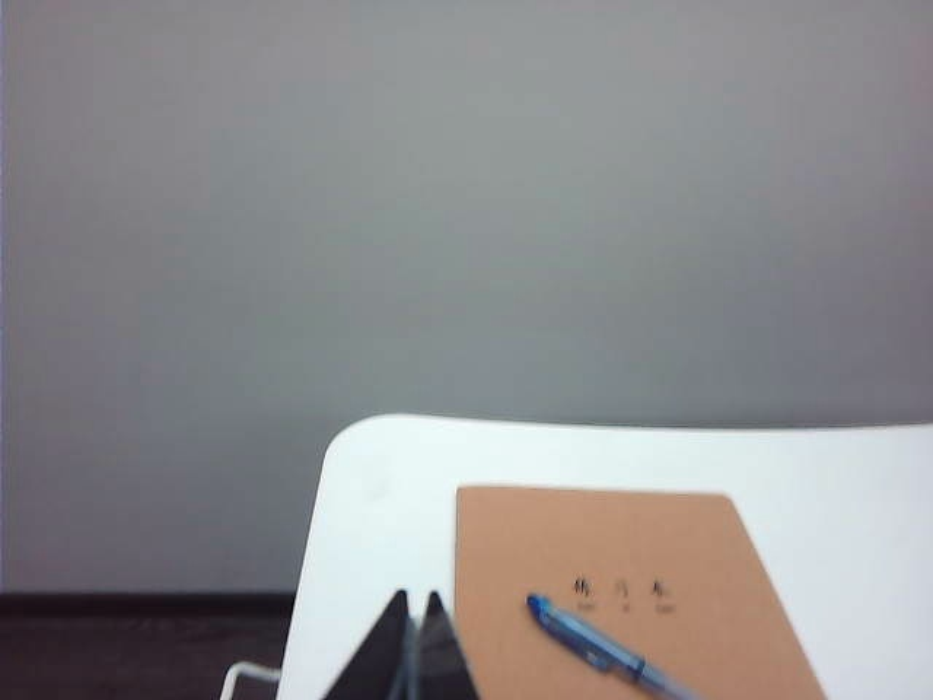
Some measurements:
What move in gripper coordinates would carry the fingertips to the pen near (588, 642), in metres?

0.062 m right, 0.208 m down, 0.156 m forward

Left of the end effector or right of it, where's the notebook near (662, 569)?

right

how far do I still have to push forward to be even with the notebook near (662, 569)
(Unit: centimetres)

about 21.1 cm

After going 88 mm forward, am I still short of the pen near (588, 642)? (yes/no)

yes

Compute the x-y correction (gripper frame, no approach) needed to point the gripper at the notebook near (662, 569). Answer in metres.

0.113 m right, 0.216 m down

